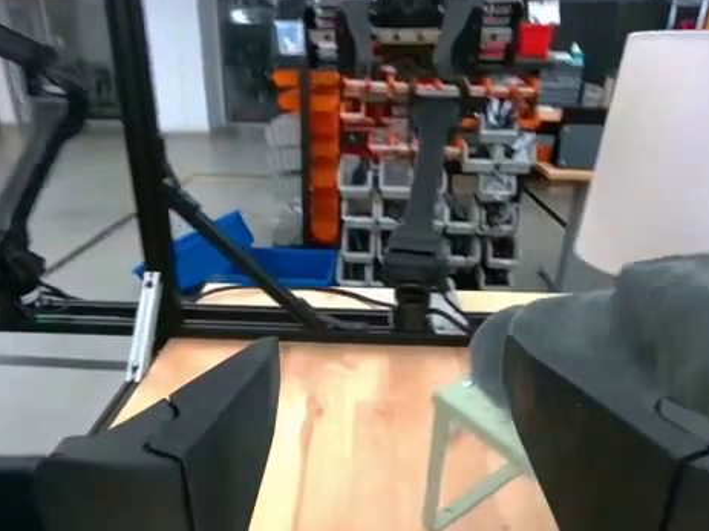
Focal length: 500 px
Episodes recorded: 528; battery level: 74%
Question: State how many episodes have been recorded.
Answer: 528 episodes have been recorded.

Question: Tell me the distance from the camera to the spot at x=555, y=176.
Answer: Around 224 cm.

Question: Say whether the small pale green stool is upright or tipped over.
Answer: The small pale green stool is upright.

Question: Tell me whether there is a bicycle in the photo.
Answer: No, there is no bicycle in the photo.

Question: How far is the spot at x=325, y=144 from me, looking through this camera?
Answer: I'd estimate 279 cm.

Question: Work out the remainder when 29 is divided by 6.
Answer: The remainder is 5.

Question: Where along the depth axis is the spot at x=685, y=329, counting from the camera?
Answer: The spot at x=685, y=329 sits about 24 cm away.

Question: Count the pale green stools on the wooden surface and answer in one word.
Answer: One

